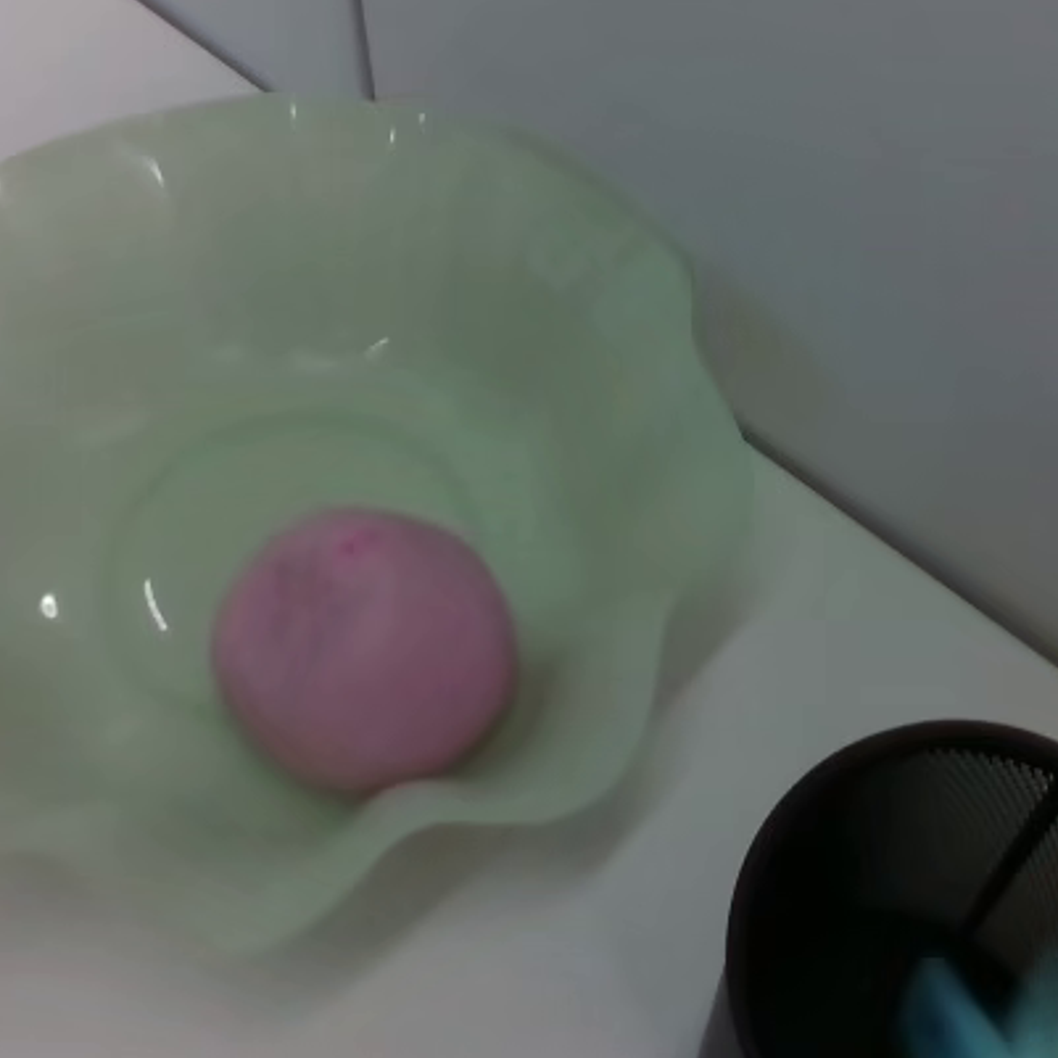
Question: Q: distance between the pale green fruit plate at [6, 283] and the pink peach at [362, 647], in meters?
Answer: ~0.139 m.

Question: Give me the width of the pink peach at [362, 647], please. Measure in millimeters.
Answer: ~66 mm.

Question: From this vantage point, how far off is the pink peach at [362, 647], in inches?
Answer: ~13.4 in.

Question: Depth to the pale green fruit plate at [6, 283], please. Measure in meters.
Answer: ~0.392 m.

